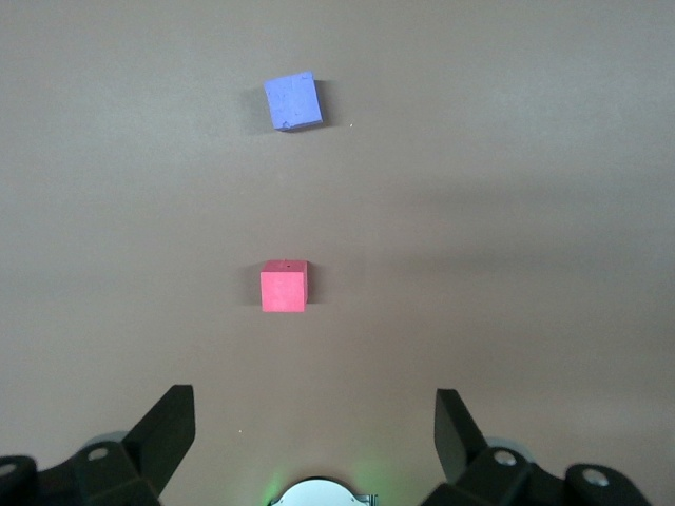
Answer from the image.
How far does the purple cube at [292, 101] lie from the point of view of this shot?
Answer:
approx. 50.8cm
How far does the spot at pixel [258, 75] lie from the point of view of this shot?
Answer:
approx. 55.4cm
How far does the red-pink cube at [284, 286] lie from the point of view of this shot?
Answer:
approx. 57.0cm
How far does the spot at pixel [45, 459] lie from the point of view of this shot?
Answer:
approx. 70.7cm
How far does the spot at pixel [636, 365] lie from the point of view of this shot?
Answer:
approx. 66.9cm
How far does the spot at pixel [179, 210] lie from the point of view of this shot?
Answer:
approx. 60.0cm
